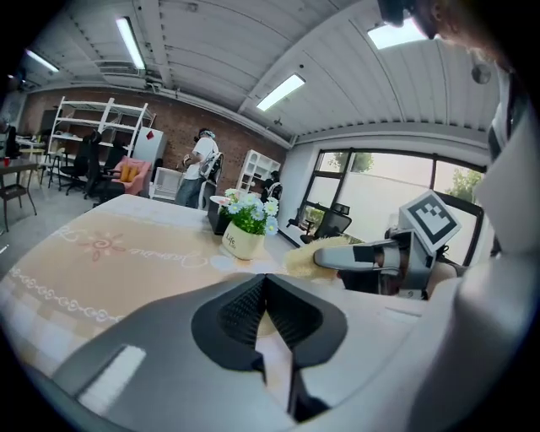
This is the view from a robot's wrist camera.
[request] In this picture, how far from the camera is the surface at 267,155?
[reply] 3.62 metres
[request] Check whether the distance from the camera to the surface at 282,225 is below 1.6 metres. Reply YES or NO.
[reply] NO
[request] What is the distance between the camera and the surface at 310,188?
[reply] 3.27 metres
[request] Camera-wise, the surface at 222,98 or the surface at 281,136, which is closer?
[reply] the surface at 222,98
[request] Which is closest to the camera between the surface at 284,196 and the surface at 257,287?
[reply] the surface at 257,287
